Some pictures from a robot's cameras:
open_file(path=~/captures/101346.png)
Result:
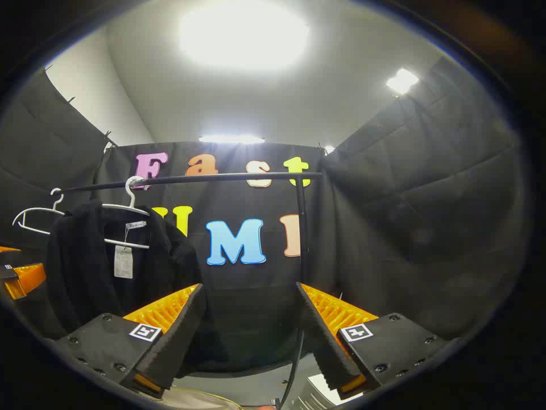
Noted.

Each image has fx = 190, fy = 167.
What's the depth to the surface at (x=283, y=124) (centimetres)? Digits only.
241.5

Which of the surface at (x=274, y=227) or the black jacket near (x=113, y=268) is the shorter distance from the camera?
black jacket near (x=113, y=268)

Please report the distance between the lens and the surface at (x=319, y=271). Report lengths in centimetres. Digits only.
104.9

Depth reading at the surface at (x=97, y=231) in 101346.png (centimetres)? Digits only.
25.0

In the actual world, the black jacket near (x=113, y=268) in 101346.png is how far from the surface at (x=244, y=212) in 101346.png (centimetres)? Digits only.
83.1

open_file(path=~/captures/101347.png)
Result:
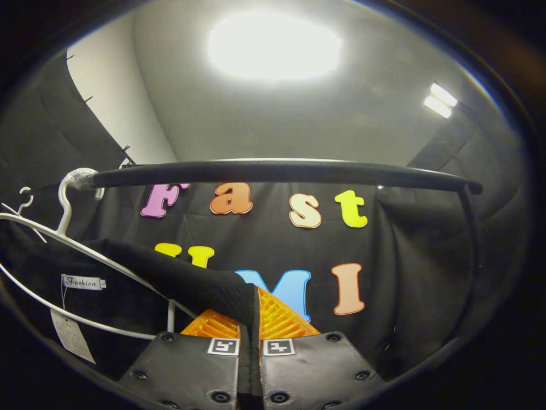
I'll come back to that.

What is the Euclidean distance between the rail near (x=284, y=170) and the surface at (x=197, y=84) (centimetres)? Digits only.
204.1

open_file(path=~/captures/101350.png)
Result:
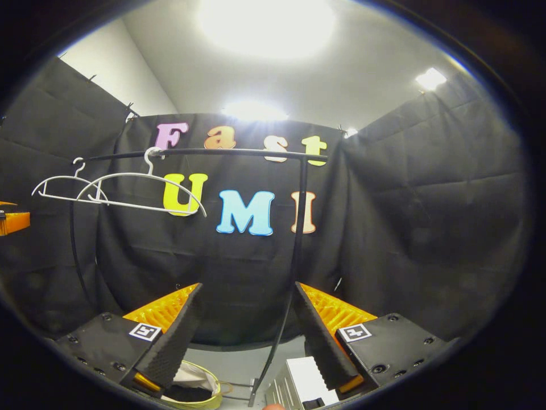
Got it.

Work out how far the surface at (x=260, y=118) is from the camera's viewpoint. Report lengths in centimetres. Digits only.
126.3

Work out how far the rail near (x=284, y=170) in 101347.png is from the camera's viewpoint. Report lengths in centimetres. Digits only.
13.2

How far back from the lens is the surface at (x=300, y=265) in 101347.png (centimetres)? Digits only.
74.1

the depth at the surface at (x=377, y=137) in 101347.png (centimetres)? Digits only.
187.6

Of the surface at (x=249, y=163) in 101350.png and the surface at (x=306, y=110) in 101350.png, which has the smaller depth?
surface at (x=249, y=163) in 101350.png

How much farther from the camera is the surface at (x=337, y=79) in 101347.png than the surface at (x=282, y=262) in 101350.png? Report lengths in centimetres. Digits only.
23.0

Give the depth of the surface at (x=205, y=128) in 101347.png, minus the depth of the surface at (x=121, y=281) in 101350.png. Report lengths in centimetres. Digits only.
118.8

